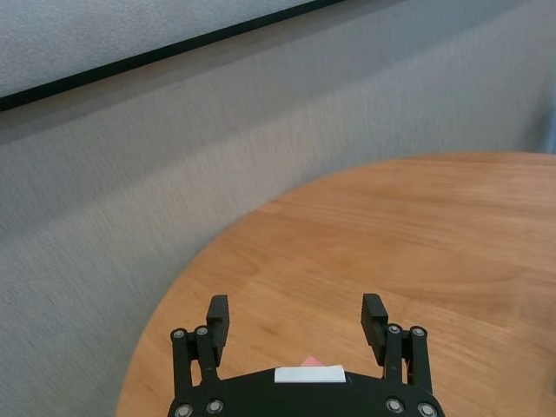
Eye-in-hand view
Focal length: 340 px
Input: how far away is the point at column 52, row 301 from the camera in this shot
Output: 40.2 cm
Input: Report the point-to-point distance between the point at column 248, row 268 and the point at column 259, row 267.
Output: 1.3 cm
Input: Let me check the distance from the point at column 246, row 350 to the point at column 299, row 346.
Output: 4.9 cm
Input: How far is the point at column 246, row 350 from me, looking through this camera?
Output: 30.9 cm
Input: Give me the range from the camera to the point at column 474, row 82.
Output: 78.0 cm
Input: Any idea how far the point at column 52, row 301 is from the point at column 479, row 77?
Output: 93.8 cm
